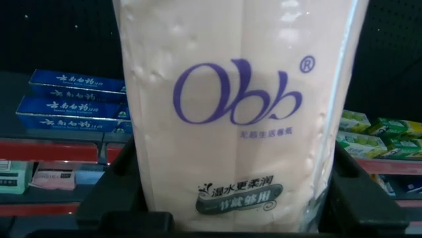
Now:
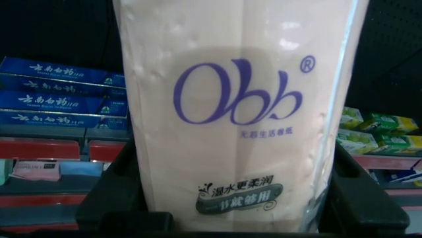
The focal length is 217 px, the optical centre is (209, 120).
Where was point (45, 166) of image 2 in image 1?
[61, 176]
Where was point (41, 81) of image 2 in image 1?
[65, 90]
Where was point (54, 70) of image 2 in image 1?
[77, 80]
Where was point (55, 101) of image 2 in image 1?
[77, 107]
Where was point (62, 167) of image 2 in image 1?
[78, 177]
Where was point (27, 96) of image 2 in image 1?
[53, 102]
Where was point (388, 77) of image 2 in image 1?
[394, 83]
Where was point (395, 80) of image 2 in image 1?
[402, 86]
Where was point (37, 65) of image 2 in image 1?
[63, 76]
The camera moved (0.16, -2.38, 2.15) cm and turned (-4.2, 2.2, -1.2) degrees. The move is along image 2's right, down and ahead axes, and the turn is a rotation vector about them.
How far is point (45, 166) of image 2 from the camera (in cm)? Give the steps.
Match in image 1: (61, 176)
Lens distortion: small
With the camera's turn undone = (61, 176) rotated by (4.2, -2.2, 1.2) degrees = (50, 157)
Parallax in y = 157 - 166 = -9 px, too small to triangulate
Depth ≈ 65.7 cm
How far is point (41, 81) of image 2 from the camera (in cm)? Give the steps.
Match in image 1: (65, 90)
Lens distortion: small
With the camera's turn undone = (65, 90) rotated by (4.2, -2.2, 1.2) degrees = (51, 69)
Parallax in y = 69 - 81 = -12 px
Pixels from centre = 69 - 120 = -51 px
Depth = (focal length * move down - pixels from centre * move ahead) / parallax = (217 * (-2.38) - (-51) * 2.15) / (-12) = (-516.46 - (-109.65)) / (-12) = -406.81 / (-12) = 33.9 cm
